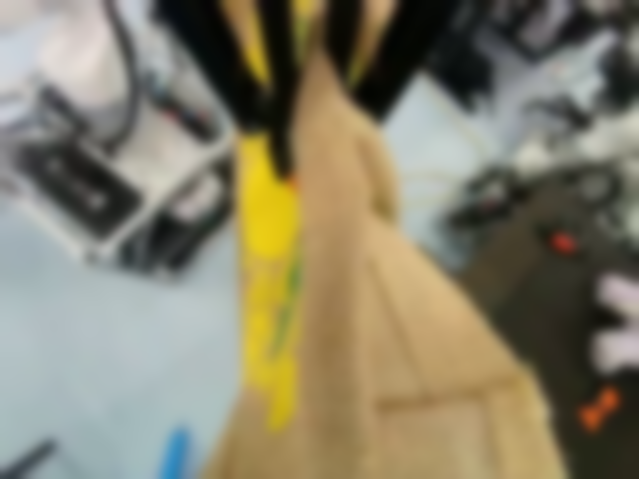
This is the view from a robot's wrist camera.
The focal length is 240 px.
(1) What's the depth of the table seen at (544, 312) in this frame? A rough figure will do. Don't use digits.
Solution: Five hundred thirty millimetres
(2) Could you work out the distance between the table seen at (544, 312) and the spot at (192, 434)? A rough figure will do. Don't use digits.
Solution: One thousand one hundred seventy millimetres
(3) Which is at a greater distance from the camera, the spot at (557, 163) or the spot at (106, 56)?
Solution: The spot at (557, 163)
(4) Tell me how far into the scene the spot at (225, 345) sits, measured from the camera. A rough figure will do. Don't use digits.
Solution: Nine hundred seventy-seven millimetres
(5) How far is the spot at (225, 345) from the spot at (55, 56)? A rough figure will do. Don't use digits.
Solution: Nine hundred sixty-nine millimetres
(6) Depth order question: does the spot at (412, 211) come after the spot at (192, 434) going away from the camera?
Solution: Yes
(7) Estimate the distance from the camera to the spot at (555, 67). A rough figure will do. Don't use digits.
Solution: One thousand eight hundred ninety-six millimetres
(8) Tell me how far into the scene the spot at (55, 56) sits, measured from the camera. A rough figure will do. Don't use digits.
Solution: Three hundred thirty-eight millimetres
